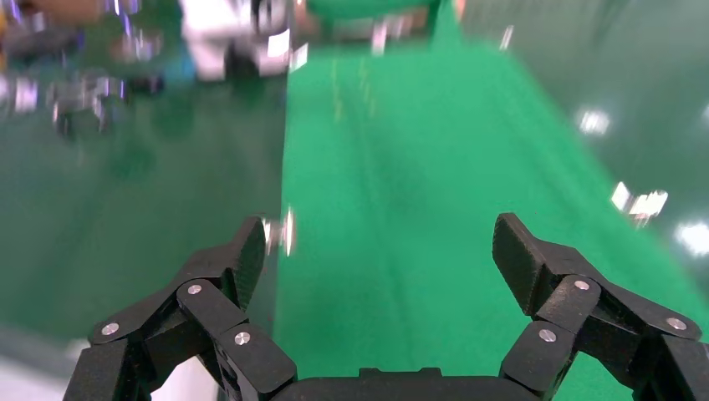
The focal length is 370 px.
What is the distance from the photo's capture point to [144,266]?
45.35 inches

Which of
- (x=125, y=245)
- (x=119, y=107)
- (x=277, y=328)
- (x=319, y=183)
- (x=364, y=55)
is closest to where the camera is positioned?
(x=277, y=328)

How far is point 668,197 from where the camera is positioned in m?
0.58

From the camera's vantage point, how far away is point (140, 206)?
4.316 feet

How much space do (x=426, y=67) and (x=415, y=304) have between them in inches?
23.54

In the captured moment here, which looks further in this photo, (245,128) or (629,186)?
(245,128)

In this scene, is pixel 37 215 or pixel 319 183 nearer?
pixel 319 183

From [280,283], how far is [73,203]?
1.27 metres

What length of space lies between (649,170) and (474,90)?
354 millimetres

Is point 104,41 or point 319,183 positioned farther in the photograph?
point 104,41

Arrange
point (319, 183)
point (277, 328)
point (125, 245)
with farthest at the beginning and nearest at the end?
point (125, 245), point (319, 183), point (277, 328)

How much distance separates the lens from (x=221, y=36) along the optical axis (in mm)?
1673

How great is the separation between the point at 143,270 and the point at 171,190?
338 mm

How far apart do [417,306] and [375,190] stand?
215 mm

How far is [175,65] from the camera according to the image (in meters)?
1.95

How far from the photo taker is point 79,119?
1.72 metres

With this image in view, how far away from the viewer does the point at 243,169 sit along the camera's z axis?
1.40 m

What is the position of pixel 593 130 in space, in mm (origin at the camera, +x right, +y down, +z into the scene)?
(457, -143, 700)

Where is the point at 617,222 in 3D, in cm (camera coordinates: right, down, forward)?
(39.5, 2.7, 54.8)

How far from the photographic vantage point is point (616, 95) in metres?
0.76

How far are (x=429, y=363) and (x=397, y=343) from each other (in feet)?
0.15

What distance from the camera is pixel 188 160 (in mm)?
1451

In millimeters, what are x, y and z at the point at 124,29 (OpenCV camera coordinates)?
(-1488, -1124, 2316)
